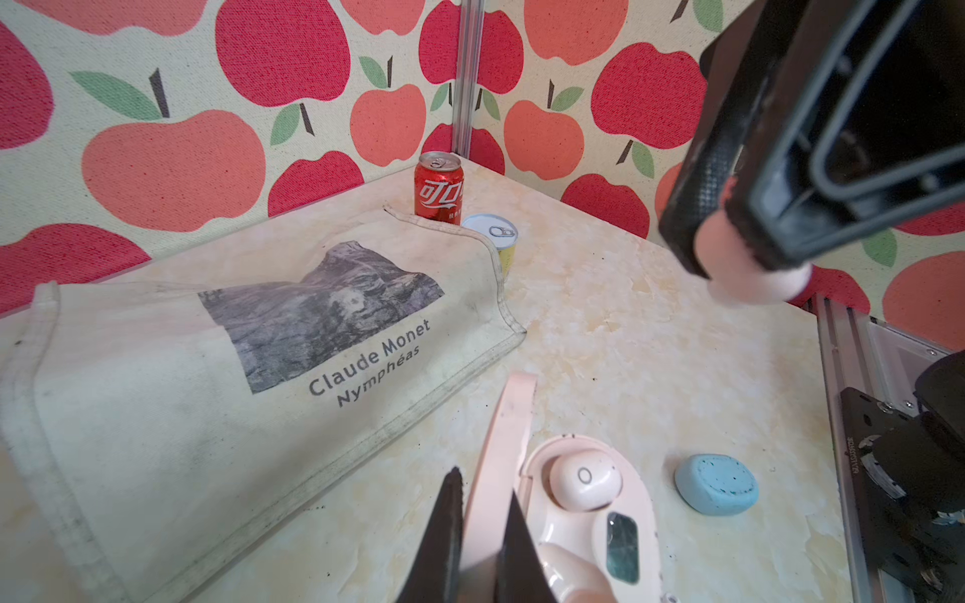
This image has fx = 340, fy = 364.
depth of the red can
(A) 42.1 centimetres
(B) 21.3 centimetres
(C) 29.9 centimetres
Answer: A
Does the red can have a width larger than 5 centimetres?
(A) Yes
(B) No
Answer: A
